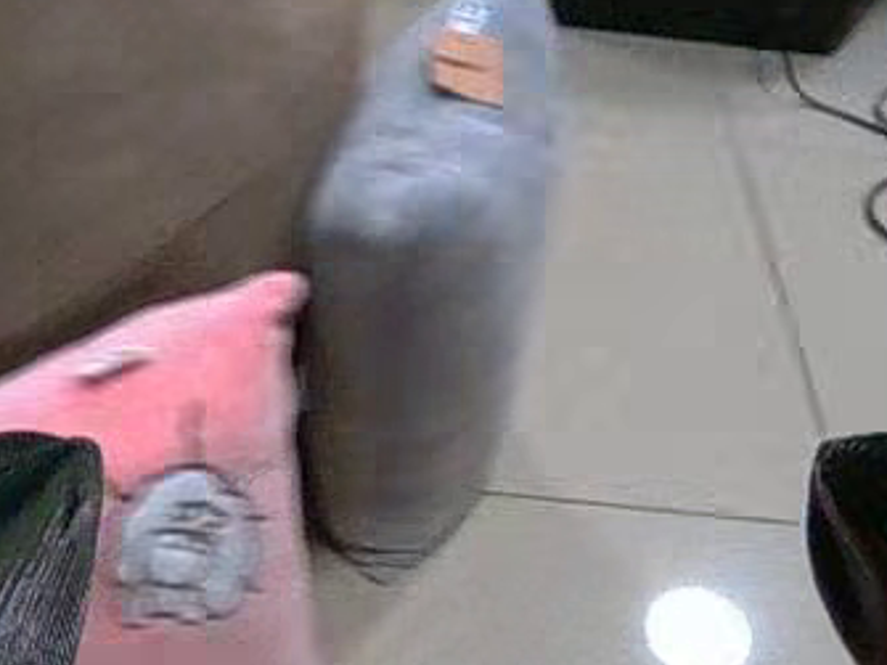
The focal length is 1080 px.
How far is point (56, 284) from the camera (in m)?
0.490
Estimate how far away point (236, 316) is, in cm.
44.7
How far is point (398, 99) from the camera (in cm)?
58.1
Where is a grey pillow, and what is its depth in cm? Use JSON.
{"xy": [424, 218], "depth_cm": 50.6}
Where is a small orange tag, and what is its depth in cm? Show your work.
Location: (467, 59)
Edges: (432, 67), (501, 67)
Span in pixels = 501 - 432 = 69 px
Real span ~ 3.9 cm
Depth = focal length * real span / span in pixels = 1080 * 3.9 / 69 = 61.0 cm
